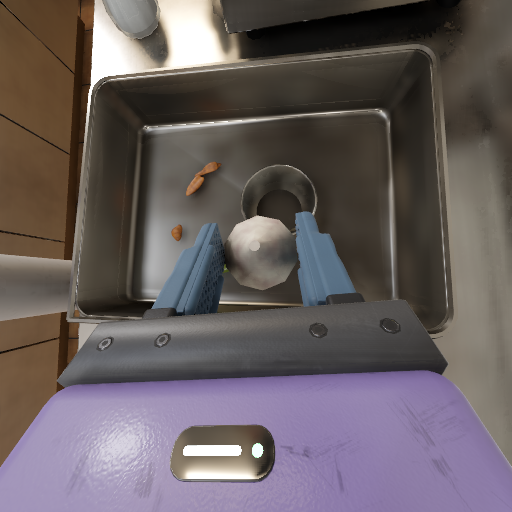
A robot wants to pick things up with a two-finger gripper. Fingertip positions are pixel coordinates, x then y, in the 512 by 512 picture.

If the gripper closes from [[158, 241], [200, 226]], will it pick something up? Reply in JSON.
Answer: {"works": true}

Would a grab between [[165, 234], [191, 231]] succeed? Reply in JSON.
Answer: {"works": true}

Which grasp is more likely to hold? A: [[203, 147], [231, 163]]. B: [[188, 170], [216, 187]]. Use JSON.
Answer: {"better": "B", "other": "misses"}

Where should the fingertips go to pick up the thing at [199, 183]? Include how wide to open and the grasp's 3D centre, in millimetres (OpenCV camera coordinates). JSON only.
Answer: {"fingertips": [[193, 169], [213, 188]], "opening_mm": 38, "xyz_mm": [-68, -99, 292]}

